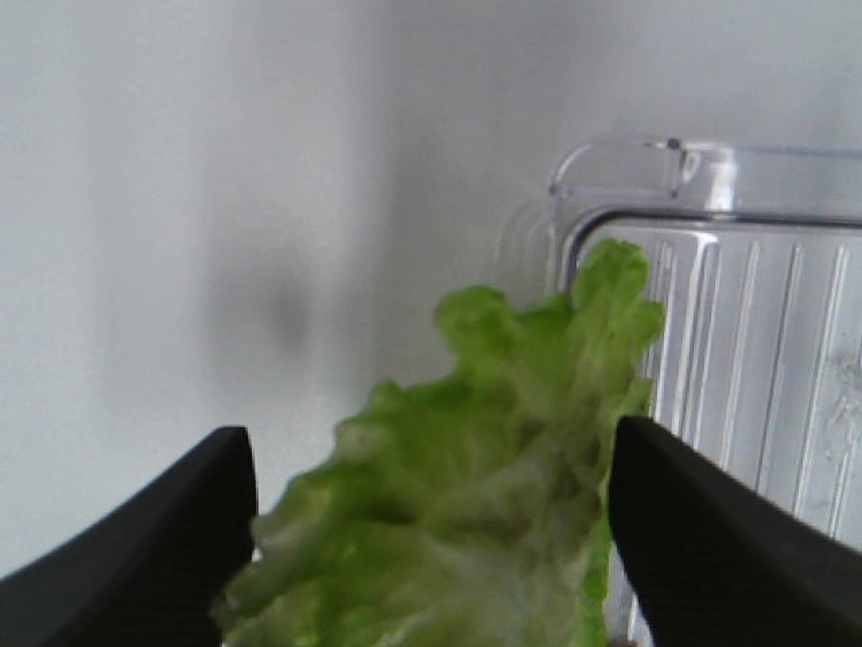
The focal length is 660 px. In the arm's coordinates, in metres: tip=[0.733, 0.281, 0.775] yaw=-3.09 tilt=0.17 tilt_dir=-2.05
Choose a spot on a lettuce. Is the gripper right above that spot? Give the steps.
Lettuce: at (450, 522)
Where the gripper would land: (428, 469)
Gap right in the image: about 0.000 m
Gap up in the image: about 0.005 m, after correcting for the viewing angle (in raw pixels, the point is below the landing spot)
Image right, in the arm's axes = (cos(yaw), sin(yaw)) = (cos(-3.09), sin(-3.09)) = (-0.999, -0.052)
Image up, in the arm's axes = (-sin(yaw), cos(yaw)) = (0.052, -0.999)
Move = gap right * image right + gap up * image up = 0.000 * (-0.999, -0.052) + 0.005 * (0.052, -0.999) = (0.000, -0.005) m
New position = tip + move = (0.733, 0.281) + (0.000, -0.005) = (0.733, 0.276) m
Length of the move = sqrt(0.000^2 + (-0.005)^2) = 0.005 m
Lined up (within 0.02 m)? 0.005 < 0.02, so yes
